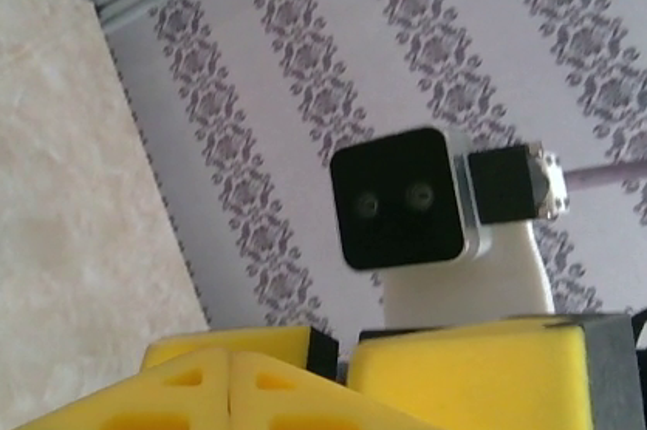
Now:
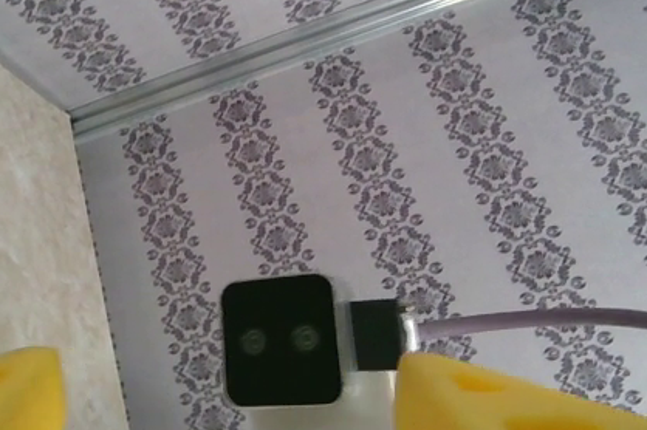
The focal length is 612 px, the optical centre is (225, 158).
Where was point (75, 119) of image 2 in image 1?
[99, 7]
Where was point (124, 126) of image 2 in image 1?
[152, 6]
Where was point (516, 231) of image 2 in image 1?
[587, 60]
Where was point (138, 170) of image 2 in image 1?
[173, 51]
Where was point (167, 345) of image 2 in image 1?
[227, 221]
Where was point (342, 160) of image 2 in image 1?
[387, 8]
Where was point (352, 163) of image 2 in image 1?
[397, 10]
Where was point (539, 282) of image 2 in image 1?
[615, 111]
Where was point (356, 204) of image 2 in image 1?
[407, 55]
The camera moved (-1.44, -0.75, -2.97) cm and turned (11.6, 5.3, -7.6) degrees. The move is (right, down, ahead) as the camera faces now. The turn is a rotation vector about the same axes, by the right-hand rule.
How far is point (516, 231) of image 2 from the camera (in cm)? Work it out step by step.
In image 1: (587, 60)
Lens distortion: small
Without the rotation = (587, 60) rotated by (-11.6, -5.3, 7.6) degrees = (514, 229)
Parallax in x = 514 − 516 = -2 px, too small to triangulate
Depth ≈ 68.2 cm
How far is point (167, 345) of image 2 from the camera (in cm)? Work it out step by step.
In image 1: (227, 221)
Lens distortion: small
Without the rotation = (227, 221) rotated by (-11.6, -5.3, 7.6) degrees = (152, 347)
Parallax in x = 152 − 167 = -15 px
Pixels from centre = 152 − 225 = -73 px
Depth = (focal length × move right − pixels from centre × move ahead) ÷ parallax = (612 × (-1.44) − (-73) × (-2.97)) ÷ (-15) = (-881.28 − 216.81) ÷ (-15) = -1098.09 ÷ (-15) = 73.2 cm
